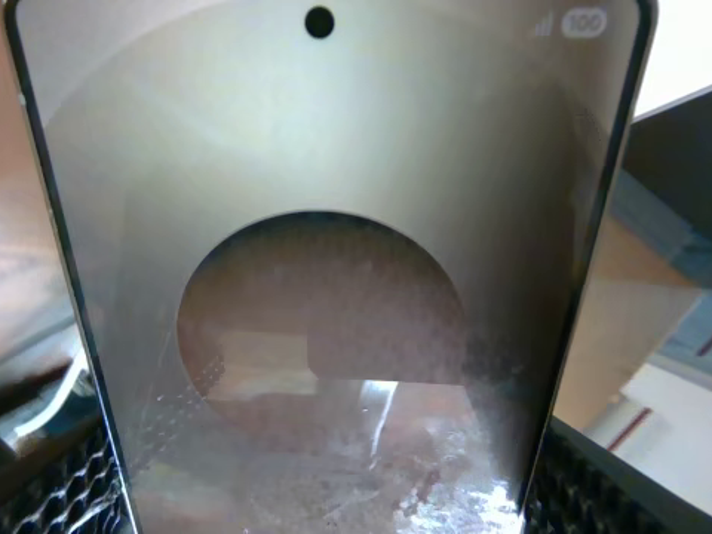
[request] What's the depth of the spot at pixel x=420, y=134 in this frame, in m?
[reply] 0.066 metres
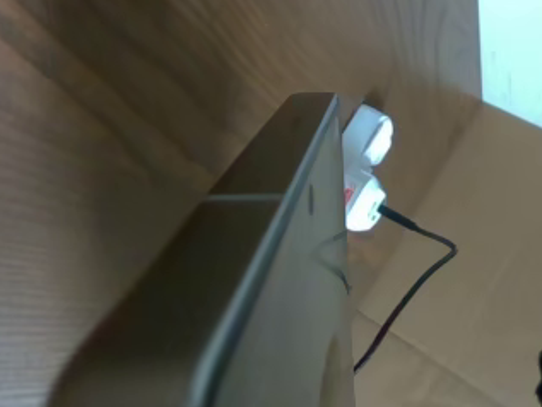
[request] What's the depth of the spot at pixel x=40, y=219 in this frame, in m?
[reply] 0.282 metres
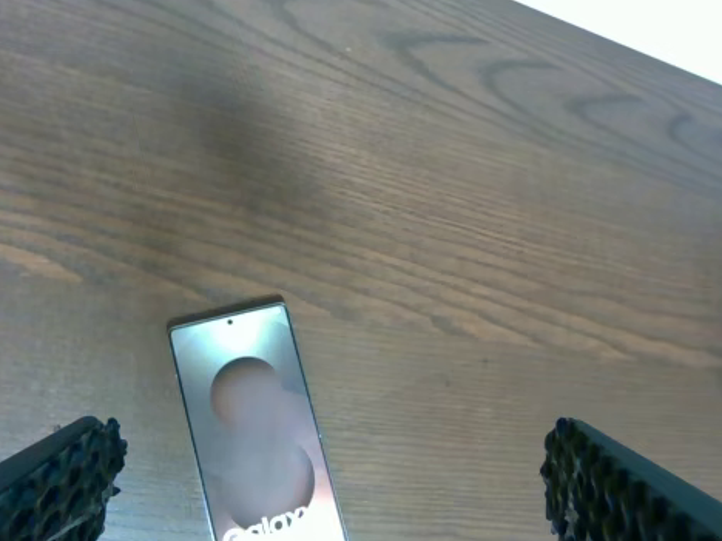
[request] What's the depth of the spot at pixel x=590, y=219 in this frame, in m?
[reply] 0.480 metres
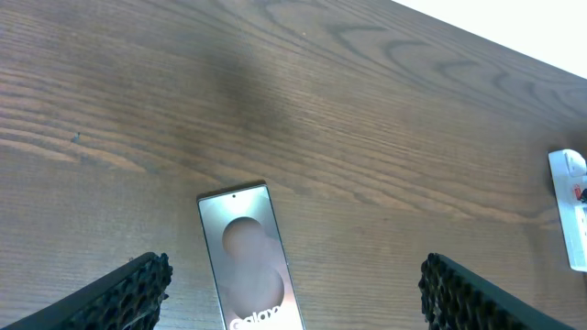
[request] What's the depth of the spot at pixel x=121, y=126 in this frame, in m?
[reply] 0.304 metres
